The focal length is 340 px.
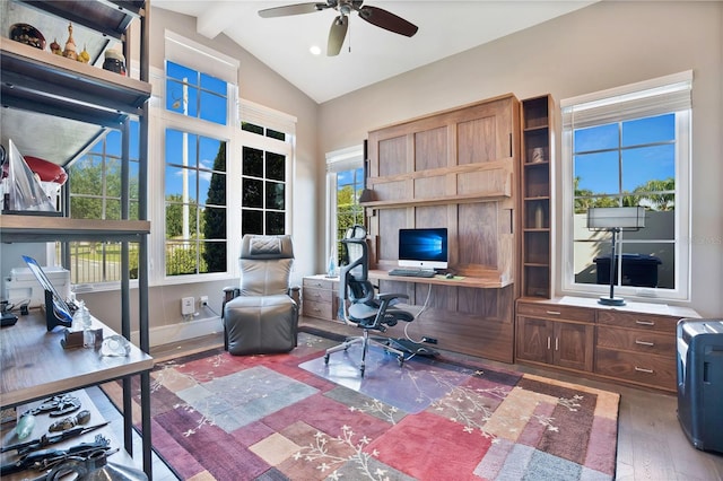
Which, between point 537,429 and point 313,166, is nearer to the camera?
point 537,429

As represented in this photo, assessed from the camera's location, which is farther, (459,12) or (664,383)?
(459,12)

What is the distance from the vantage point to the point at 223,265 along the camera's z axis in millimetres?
4273

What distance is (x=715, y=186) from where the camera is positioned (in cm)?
267

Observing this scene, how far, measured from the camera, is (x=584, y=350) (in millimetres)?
2859

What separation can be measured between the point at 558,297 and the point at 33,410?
3.75 meters

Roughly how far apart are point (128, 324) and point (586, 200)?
3.73 metres

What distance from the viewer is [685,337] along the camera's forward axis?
82.0 inches

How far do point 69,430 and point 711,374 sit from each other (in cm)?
304

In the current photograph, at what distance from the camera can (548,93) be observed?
10.9ft

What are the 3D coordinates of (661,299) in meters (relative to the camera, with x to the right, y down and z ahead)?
(2.56, 0.51, 2.93)

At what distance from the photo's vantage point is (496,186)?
10.8 ft

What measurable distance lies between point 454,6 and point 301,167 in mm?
2818

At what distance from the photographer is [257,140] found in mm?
4570

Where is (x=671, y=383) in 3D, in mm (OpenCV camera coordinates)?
(2285, 1053, 2531)

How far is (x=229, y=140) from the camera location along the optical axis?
4266mm

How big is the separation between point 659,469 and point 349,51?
4.27 m

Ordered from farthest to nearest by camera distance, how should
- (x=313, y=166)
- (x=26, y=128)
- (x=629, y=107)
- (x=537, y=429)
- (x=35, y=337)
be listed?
(x=313, y=166) > (x=629, y=107) > (x=537, y=429) > (x=26, y=128) > (x=35, y=337)

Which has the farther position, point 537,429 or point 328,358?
point 328,358

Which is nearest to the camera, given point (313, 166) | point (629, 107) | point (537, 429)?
point (537, 429)

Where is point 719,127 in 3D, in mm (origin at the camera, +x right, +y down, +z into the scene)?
(2757, -875, 2648)

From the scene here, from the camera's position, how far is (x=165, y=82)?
370 cm

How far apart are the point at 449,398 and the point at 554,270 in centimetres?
170
